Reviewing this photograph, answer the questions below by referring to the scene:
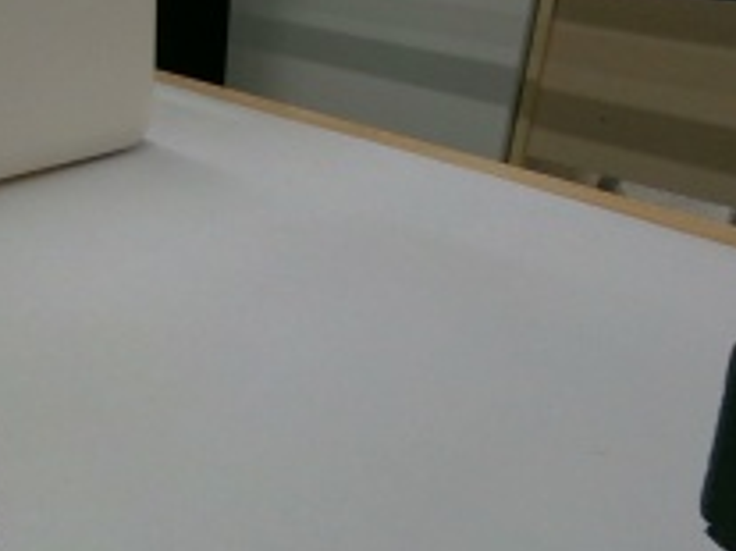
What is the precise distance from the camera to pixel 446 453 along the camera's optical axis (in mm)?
245

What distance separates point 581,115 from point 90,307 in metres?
1.370

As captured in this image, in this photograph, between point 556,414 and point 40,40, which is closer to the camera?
point 556,414

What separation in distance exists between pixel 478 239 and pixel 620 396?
13.7 cm

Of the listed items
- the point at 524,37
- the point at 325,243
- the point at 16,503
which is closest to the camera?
the point at 16,503

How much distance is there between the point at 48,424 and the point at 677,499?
194 millimetres

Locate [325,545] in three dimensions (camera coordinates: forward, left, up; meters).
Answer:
(0.203, 0.012, -0.072)

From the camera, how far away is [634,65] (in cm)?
145.2

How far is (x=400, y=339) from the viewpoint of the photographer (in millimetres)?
305

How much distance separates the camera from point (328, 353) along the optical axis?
0.952ft

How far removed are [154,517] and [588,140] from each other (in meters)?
1.457

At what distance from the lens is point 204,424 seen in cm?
24.3

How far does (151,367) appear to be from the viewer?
0.268m

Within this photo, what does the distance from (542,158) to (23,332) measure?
4.698 feet

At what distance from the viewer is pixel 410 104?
5.546 feet

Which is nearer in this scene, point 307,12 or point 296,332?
point 296,332

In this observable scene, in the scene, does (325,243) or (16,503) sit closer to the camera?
(16,503)

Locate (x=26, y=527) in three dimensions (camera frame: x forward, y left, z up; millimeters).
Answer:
(193, 91, -67)

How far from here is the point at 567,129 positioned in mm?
1560

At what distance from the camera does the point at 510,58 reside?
1536mm

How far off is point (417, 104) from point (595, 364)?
4.689ft

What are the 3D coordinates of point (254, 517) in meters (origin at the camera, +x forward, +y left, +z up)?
(0.208, 0.032, -0.067)

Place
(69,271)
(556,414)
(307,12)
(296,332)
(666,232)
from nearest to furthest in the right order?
1. (556,414)
2. (296,332)
3. (69,271)
4. (666,232)
5. (307,12)
